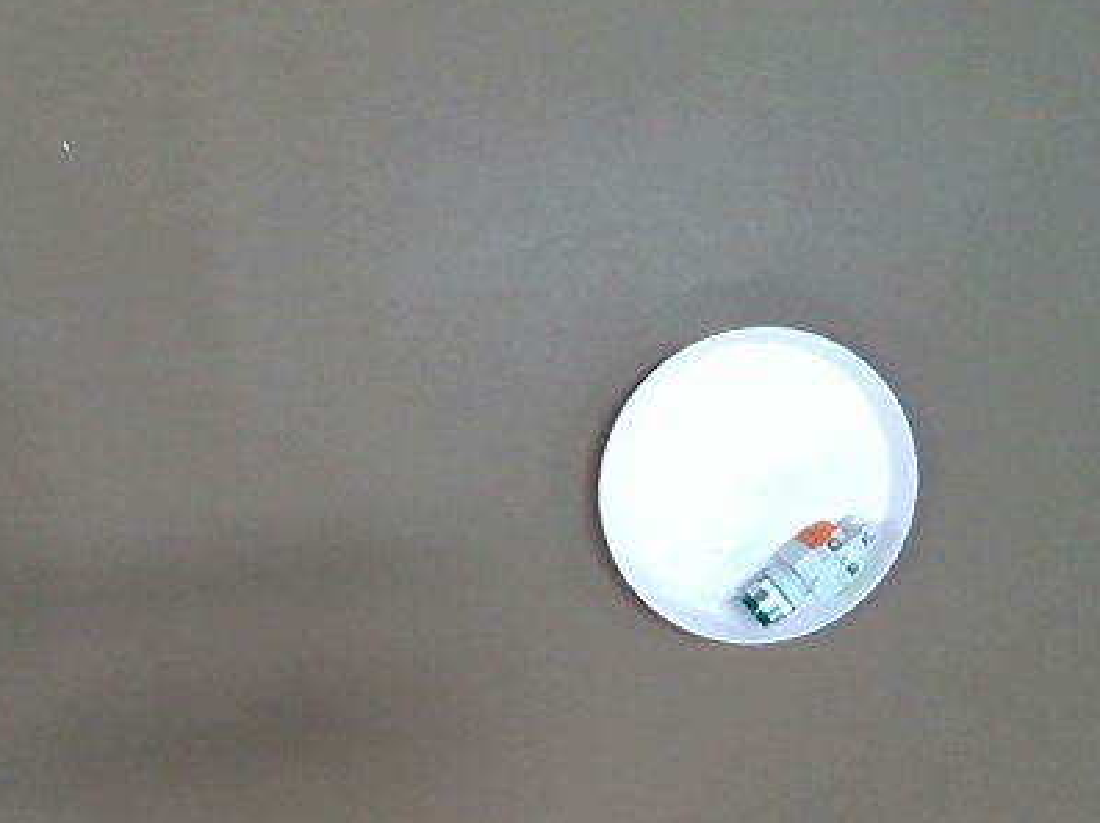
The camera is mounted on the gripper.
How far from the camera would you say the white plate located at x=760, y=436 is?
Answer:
62.8 centimeters
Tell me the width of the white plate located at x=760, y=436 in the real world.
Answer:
18.4 centimeters
